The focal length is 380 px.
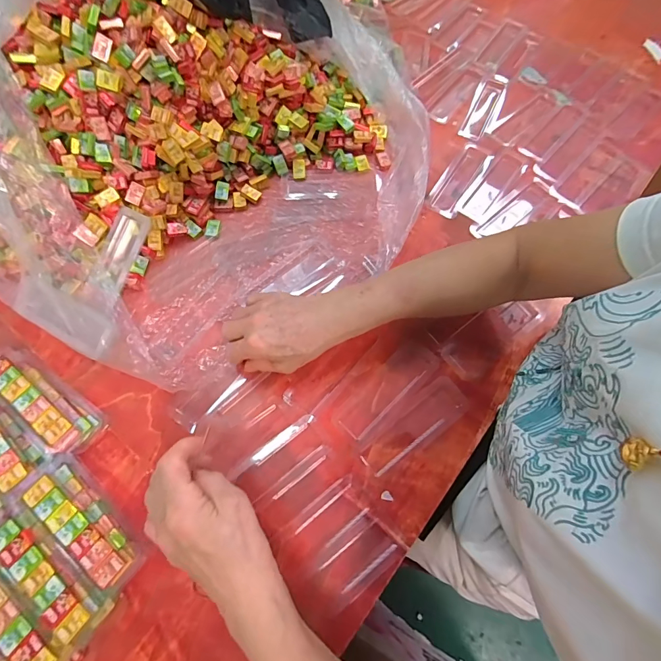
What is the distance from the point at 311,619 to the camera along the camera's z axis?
345 mm

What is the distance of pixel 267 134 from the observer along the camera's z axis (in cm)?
51.5

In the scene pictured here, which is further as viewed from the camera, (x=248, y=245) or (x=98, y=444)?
(x=248, y=245)

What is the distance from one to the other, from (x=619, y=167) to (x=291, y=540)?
0.658 metres

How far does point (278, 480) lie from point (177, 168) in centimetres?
39.2

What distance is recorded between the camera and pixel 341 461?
0.399 m

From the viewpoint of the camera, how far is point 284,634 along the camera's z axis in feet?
0.829

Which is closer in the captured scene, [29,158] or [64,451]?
[64,451]

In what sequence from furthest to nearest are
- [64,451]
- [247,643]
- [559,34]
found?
1. [559,34]
2. [64,451]
3. [247,643]

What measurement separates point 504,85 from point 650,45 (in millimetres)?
289

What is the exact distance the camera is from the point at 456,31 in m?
0.650

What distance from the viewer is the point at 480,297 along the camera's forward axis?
1.228 ft

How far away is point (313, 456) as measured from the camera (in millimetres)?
400

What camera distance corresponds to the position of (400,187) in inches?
20.66

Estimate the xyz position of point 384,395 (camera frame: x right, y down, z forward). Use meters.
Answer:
(0.061, 0.073, 0.425)

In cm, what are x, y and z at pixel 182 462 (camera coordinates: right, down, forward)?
(-11.0, 9.8, 28.0)

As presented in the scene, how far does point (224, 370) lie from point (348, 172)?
12.91 inches

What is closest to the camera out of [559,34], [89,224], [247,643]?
[247,643]

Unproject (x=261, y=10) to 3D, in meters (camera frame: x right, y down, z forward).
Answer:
(-0.090, -0.414, 0.488)

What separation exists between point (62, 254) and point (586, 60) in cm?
85.0

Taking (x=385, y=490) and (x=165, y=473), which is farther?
(x=385, y=490)

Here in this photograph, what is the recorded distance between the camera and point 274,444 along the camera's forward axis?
0.404 metres

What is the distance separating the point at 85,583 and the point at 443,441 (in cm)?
36.4
